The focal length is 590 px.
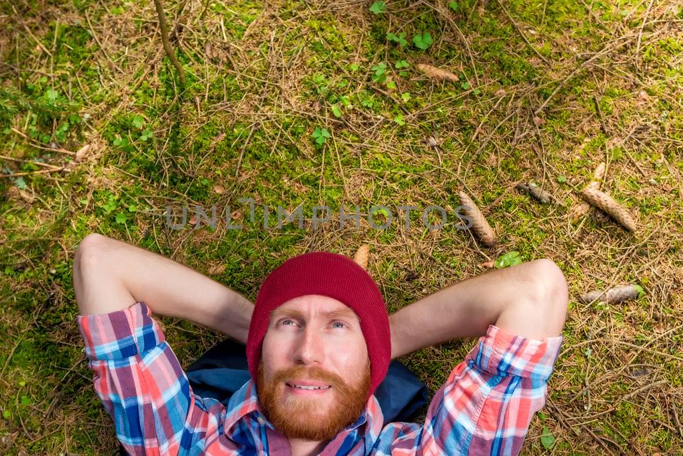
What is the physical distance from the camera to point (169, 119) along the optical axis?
3.88 meters

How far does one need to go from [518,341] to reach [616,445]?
142 centimetres

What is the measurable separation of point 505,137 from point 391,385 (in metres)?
1.77

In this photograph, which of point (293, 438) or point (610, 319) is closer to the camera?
point (293, 438)

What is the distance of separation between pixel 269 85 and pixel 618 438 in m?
3.12

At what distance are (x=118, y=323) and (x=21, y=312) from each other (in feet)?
4.17

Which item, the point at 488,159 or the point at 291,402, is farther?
the point at 488,159

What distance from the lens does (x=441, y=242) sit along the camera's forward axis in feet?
12.5

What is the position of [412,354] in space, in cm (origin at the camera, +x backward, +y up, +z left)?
(-368, -78, -44)

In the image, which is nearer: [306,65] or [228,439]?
[228,439]

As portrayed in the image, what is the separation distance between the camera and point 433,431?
291 centimetres

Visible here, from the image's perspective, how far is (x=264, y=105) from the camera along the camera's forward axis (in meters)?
3.92

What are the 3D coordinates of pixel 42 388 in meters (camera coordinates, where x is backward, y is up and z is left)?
(-3.59, -1.00, 1.86)

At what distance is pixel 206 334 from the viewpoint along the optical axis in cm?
369

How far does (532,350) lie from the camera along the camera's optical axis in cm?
276

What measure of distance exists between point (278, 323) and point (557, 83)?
2.50 metres

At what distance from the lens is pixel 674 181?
387 centimetres

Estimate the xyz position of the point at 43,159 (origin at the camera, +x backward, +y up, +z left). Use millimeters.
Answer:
(-3871, 467, 2017)

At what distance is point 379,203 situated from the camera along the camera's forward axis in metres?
3.85

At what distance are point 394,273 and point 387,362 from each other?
893 millimetres

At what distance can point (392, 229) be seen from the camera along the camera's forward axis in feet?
12.6
